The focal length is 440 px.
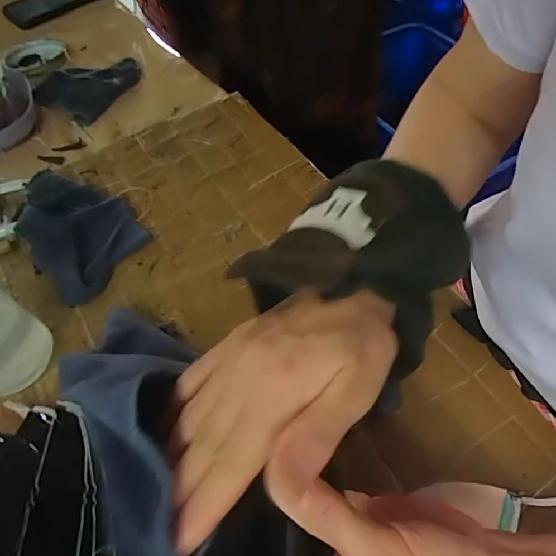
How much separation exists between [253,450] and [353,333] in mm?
69

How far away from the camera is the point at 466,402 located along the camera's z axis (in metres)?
0.322

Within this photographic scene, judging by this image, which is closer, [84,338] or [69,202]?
[84,338]

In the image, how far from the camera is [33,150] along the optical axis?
1.650 feet

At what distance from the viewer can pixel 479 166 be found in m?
0.338

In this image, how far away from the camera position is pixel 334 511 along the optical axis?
0.640 feet

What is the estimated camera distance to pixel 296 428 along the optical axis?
179mm

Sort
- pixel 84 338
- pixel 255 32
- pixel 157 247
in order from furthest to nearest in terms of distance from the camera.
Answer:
1. pixel 255 32
2. pixel 157 247
3. pixel 84 338

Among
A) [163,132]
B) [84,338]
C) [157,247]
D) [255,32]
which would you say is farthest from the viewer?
[255,32]

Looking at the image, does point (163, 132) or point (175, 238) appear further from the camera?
point (163, 132)

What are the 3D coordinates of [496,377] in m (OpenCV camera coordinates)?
(0.162, 0.074, 0.329)

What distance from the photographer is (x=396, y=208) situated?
245mm

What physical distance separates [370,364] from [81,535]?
0.168 m

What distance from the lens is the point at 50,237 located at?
393mm

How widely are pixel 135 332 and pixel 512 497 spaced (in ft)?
0.923

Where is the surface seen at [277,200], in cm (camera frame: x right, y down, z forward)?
(0.0, -7.8, 44.4)

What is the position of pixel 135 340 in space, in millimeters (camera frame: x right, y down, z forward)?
(-109, 48, 339)

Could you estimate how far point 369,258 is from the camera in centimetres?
22.6

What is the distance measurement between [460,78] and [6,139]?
1.538 feet

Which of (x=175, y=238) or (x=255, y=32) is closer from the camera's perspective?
(x=175, y=238)

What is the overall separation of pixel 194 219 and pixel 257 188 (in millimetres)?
70

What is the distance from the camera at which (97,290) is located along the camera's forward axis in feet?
1.245

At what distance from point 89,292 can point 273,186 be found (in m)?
0.203
